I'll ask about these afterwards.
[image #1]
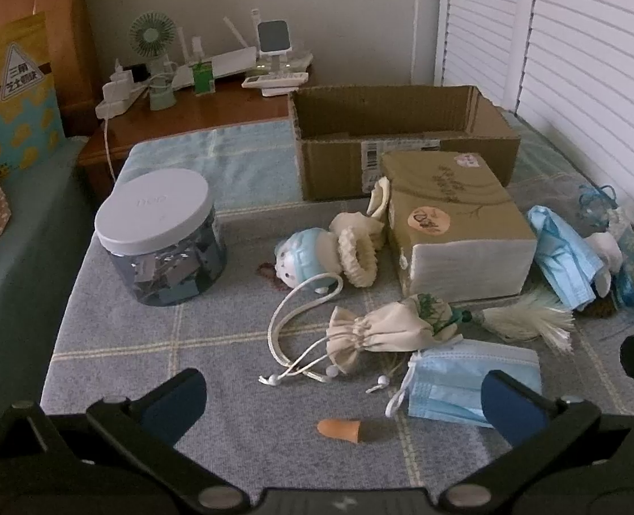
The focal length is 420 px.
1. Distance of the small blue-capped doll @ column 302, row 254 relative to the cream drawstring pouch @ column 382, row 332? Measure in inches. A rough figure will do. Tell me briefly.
Approximately 3 inches.
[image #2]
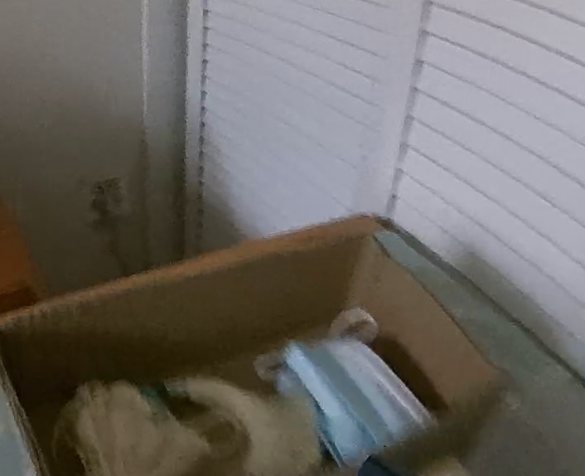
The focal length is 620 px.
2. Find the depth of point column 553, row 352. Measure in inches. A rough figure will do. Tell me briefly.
Around 17 inches.
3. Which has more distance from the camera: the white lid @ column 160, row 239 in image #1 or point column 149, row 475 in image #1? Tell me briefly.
The white lid @ column 160, row 239 in image #1 sits farther back.
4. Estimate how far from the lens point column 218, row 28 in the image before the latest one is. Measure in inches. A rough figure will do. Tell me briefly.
36 inches or so.
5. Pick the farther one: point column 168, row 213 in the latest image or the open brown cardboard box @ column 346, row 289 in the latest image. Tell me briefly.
Point column 168, row 213 in the latest image, by depth.
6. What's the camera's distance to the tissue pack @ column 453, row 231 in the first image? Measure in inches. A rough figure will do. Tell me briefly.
About 11 inches.
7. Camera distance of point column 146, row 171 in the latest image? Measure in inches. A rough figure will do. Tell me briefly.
39 inches.
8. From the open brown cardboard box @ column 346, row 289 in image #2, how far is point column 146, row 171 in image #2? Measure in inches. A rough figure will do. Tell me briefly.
Best guess: 27 inches.
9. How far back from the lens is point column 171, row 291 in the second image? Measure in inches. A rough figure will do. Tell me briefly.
12 inches from the camera.
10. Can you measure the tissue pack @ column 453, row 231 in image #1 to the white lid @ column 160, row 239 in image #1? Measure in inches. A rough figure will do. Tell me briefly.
About 8 inches apart.
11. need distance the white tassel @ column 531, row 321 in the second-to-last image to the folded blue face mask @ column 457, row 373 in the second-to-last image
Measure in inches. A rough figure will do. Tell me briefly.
4 inches or so.
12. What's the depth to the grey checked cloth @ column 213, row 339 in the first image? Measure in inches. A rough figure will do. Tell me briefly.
12 inches.
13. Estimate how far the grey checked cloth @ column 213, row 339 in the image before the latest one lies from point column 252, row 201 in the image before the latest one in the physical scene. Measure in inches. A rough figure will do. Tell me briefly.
About 7 inches apart.
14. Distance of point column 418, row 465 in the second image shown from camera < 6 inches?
No
